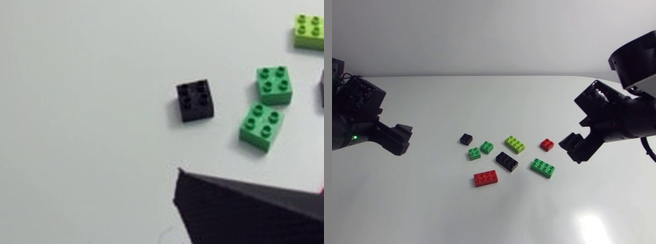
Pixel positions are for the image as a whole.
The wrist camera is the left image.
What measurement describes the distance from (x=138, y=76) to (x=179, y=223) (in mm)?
167

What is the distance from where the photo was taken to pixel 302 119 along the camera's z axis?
0.34 metres

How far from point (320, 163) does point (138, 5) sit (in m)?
0.29

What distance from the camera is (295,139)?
333 mm

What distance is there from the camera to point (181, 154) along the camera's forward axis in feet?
1.13

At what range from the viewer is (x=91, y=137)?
369 millimetres

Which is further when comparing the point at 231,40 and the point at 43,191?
the point at 231,40

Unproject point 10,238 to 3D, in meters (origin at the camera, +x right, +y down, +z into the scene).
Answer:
(-0.136, 0.112, 0.319)

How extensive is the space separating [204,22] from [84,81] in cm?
15.7

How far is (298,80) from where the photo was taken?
1.201 ft

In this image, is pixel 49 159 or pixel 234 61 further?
pixel 234 61

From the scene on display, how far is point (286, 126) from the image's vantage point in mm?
342

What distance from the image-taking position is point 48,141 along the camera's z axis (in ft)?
1.23

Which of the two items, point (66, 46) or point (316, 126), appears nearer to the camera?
point (316, 126)

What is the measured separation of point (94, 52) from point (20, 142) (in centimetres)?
13.9

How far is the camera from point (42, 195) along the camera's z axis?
1.117ft

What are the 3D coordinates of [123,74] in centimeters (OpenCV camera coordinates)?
(-4.1, -5.1, 40.6)
